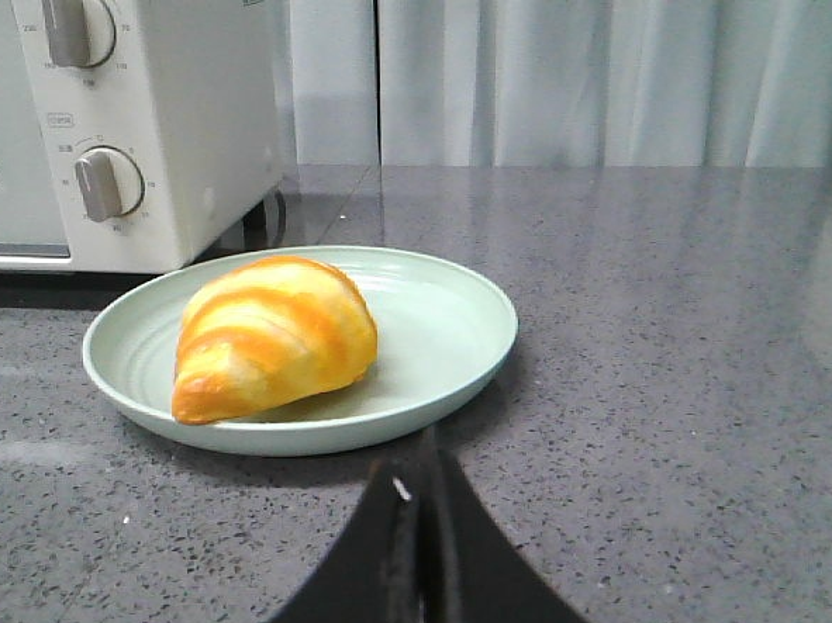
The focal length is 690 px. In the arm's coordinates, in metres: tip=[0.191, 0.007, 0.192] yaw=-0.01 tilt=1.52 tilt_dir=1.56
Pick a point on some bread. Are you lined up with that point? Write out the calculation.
Bread: pixel (275, 339)
Going straight down, the gripper lands: below the picture
Offset right in the picture ~ -0.053 m
Offset up in the picture ~ 0.139 m
Picture right, in the arm's axes = (cos(yaw), sin(yaw)) = (cos(-0.01), sin(-0.01)) = (1.000, -0.010)
Picture up, in the arm's axes = (-sin(yaw), cos(yaw)) = (0.010, 1.000)
Move = offset right * picture right + offset up * picture up = -0.053 * (1.000, -0.010) + 0.139 * (0.010, 1.000) = (-0.052, 0.140) m
Target = tip + move = (0.191, 0.007) + (-0.052, 0.140) = (0.139, 0.147) m
Length of the move = sqrt((-0.052)**2 + 0.140**2) = 0.149 m
Lined up (within 0.02 m)? 0.149 >= 0.02, so no
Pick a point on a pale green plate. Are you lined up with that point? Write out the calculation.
Pale green plate: pixel (454, 329)
Going straight down, the gripper lands: below the picture
Offset right in the picture ~ 0.018 m
Offset up in the picture ~ 0.236 m
Picture right, in the arm's axes = (cos(yaw), sin(yaw)) = (cos(-0.01), sin(-0.01)) = (1.000, -0.010)
Picture up, in the arm's axes = (-sin(yaw), cos(yaw)) = (0.010, 1.000)
Move = offset right * picture right + offset up * picture up = 0.018 * (1.000, -0.010) + 0.236 * (0.010, 1.000) = (0.020, 0.236) m
Target = tip + move = (0.191, 0.007) + (0.020, 0.236) = (0.211, 0.243) m
Length of the move = sqrt(0.020**2 + 0.236**2) = 0.237 m
Lined up (within 0.02 m)? 0.237 >= 0.02, so no
